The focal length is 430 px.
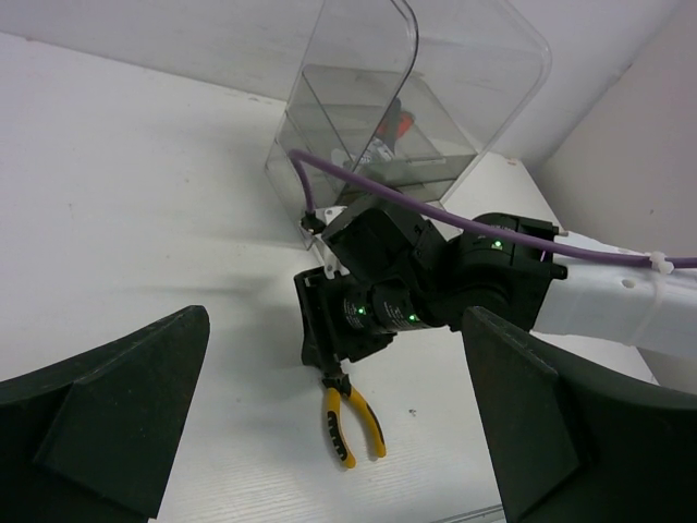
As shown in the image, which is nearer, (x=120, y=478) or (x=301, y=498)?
(x=120, y=478)

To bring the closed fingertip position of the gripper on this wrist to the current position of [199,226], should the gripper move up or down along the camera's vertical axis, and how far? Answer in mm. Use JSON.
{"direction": "up", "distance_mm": 68}

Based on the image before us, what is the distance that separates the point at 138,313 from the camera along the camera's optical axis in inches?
17.23

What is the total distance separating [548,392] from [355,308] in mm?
299

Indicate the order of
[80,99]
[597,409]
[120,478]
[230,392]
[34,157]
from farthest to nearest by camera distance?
[80,99], [34,157], [230,392], [120,478], [597,409]

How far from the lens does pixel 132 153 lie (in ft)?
1.822

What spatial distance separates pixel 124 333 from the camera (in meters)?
0.420

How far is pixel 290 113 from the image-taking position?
22.38 inches

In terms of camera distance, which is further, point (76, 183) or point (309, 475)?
point (76, 183)

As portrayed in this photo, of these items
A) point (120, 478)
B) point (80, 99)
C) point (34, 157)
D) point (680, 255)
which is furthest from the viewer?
point (680, 255)

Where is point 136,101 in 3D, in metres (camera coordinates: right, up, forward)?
(-0.313, 0.241, 0.614)

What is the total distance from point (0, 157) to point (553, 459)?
0.609 metres

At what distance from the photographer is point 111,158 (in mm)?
538

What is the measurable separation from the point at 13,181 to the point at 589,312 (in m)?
0.576

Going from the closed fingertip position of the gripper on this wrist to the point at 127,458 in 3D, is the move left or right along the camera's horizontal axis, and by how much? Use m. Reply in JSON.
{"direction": "left", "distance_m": 0.046}

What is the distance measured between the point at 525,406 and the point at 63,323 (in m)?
0.439

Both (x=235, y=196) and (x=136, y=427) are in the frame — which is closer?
(x=136, y=427)

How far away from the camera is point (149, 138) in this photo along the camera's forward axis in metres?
0.583

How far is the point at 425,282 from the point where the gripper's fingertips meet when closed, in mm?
169

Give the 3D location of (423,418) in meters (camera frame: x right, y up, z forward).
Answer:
(0.085, -0.179, 0.503)

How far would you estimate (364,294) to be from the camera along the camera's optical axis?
37.0 centimetres

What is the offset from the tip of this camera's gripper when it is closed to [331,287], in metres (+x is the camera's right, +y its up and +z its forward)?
(-0.013, -0.002, 0.252)

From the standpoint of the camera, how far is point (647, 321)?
0.268 meters

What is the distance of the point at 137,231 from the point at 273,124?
1.048 feet

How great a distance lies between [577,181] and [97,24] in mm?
947

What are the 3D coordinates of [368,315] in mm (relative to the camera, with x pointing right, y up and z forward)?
(15, -41, 369)

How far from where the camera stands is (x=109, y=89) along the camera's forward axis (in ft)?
1.989
